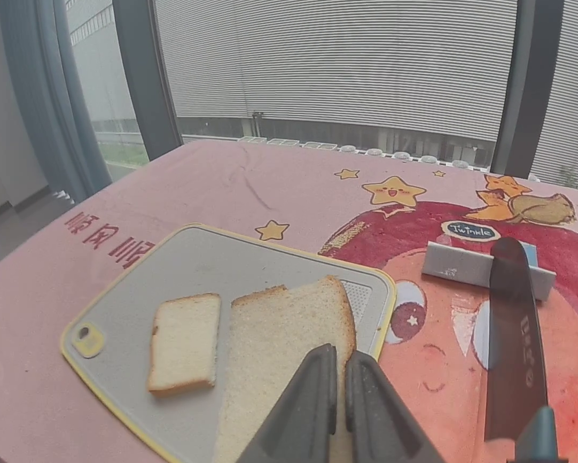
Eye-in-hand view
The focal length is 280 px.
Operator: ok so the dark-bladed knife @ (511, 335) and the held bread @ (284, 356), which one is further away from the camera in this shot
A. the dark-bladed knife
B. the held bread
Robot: A. the dark-bladed knife
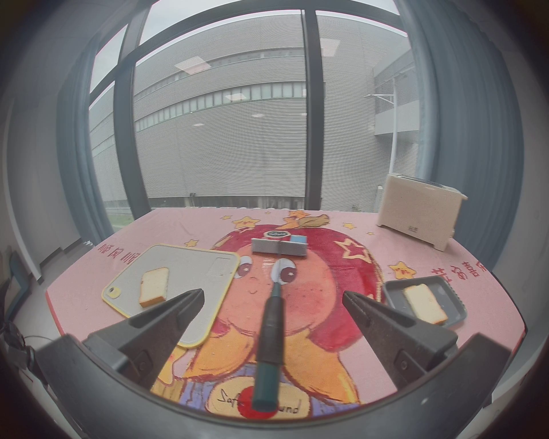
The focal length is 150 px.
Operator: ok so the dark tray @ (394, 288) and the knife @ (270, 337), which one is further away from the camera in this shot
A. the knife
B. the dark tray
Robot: B. the dark tray
